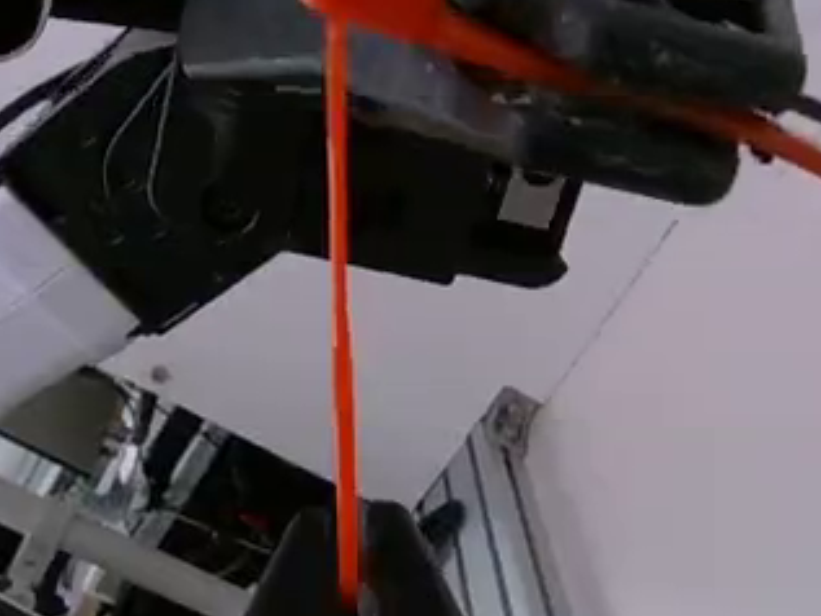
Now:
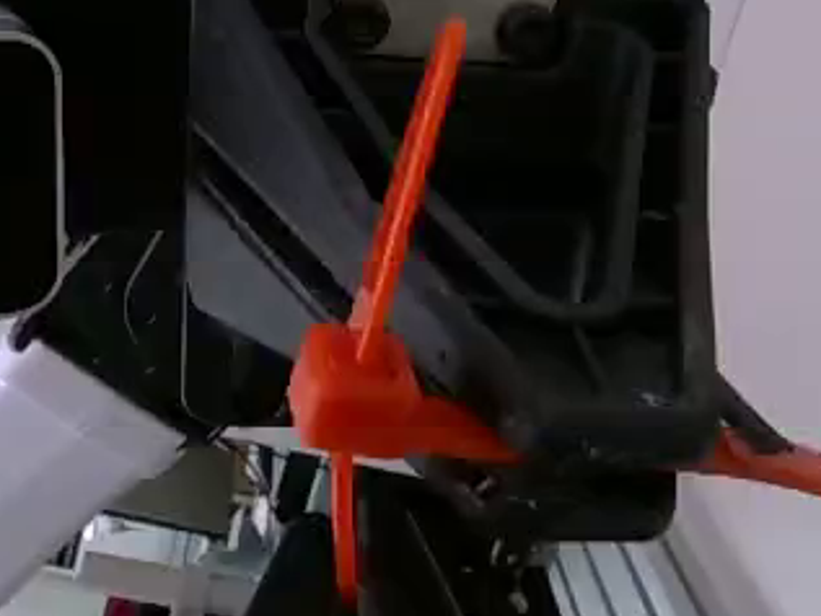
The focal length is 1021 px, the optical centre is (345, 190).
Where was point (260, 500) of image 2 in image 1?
[129, 449]
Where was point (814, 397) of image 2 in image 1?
[739, 504]
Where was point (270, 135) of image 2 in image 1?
moved
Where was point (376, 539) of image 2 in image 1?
on the gripper
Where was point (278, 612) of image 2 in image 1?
on the gripper
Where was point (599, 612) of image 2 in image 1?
out of view
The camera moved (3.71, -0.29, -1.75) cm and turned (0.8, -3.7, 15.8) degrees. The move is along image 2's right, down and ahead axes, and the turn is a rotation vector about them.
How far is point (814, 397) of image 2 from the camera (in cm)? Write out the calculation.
In image 1: (739, 504)
Lens distortion: small
Without the rotation = (739, 504) rotated by (-0.8, 3.7, -15.8) degrees = (894, 397)
Disparity in x = 894 - 814 = 80 px
Pixels from centre = 894 - 345 = 549 px
Depth = (focal length × move right - pixels from centre × move ahead) / disparity = (1021 × 3.71 - 549 × (-1.75)) / 80 = (3787.91 - (-960.75)) / 80 = 4748.66 / 80 = 59.4 cm
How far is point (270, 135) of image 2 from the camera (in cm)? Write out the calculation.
In image 1: it moved, so can't triangulate
Depth by eye ≈ 11.3 cm
